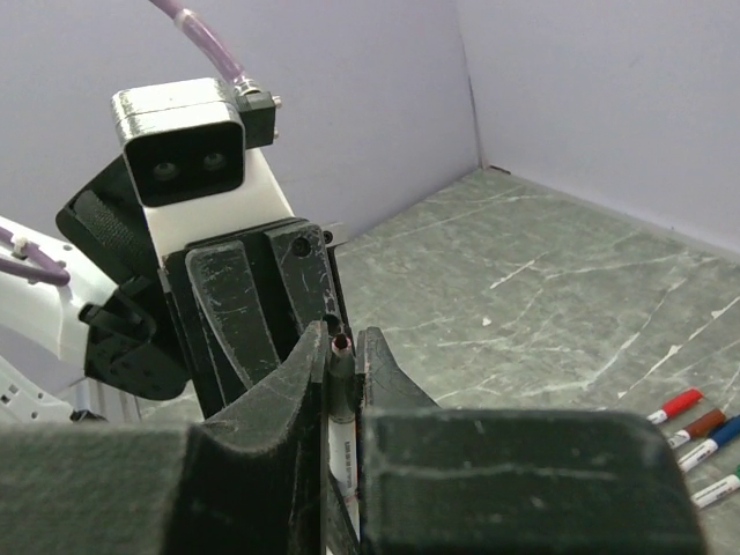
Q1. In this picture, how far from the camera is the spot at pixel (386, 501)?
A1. About 3.1 cm

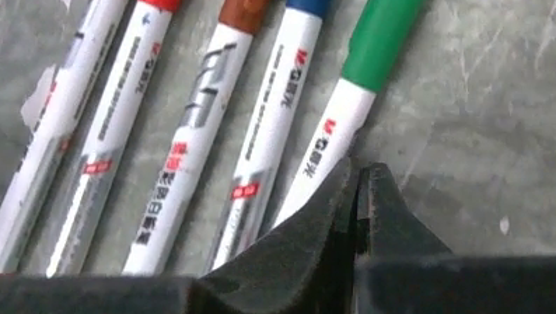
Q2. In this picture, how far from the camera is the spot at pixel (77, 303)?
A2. About 3.7 cm

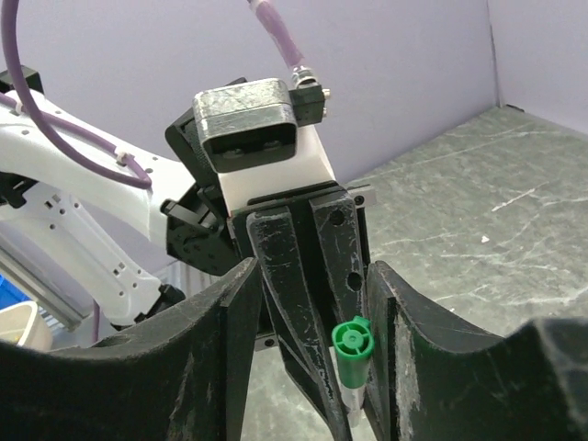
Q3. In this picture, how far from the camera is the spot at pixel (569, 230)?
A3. About 52.0 cm

